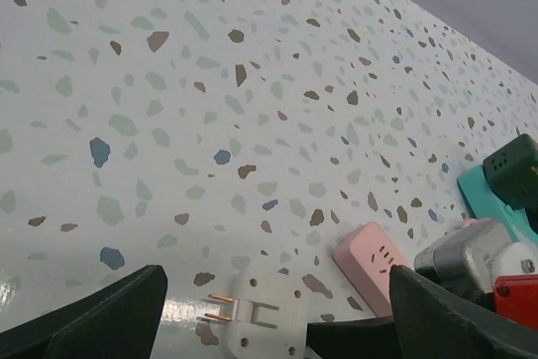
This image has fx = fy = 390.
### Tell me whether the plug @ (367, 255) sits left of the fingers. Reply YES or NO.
NO

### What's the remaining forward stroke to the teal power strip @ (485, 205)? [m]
0.218m

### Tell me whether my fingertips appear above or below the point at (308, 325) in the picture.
above

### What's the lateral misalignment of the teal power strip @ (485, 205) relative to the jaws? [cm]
22.8cm to the right

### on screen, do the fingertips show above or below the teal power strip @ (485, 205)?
below

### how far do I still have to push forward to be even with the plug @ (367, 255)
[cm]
10.1cm

